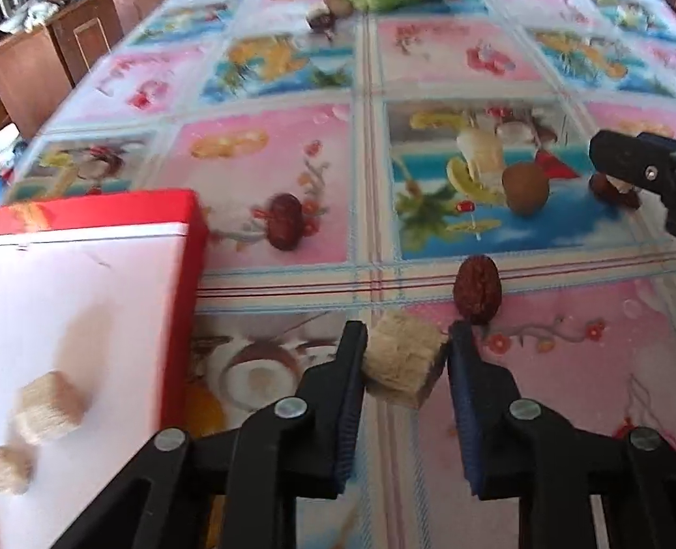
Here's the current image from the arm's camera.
The spot at pixel [98, 87] is at a depth of 30cm.
The red box at [193, 221] is at a depth of 17cm.
The brown fruit at [525, 189] is at a depth of 16cm.
The spot at pixel [401, 85] is at a depth of 25cm.
